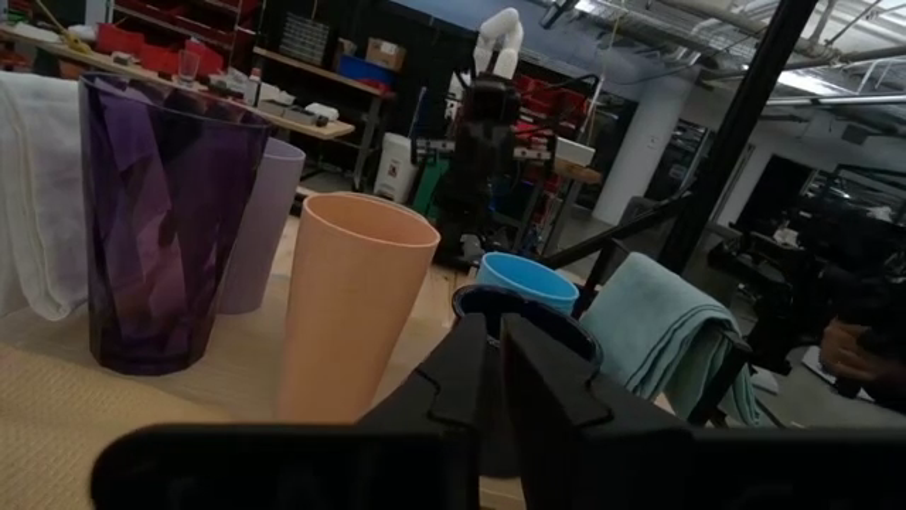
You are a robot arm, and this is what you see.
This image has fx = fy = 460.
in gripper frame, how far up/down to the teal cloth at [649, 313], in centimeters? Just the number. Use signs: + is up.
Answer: -8.3
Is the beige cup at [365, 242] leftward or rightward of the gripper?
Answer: left
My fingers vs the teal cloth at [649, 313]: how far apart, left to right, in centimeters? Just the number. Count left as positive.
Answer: -11.8
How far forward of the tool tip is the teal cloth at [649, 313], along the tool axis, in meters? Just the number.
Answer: 0.179
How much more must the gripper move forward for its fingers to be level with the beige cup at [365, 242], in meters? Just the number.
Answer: 0.137
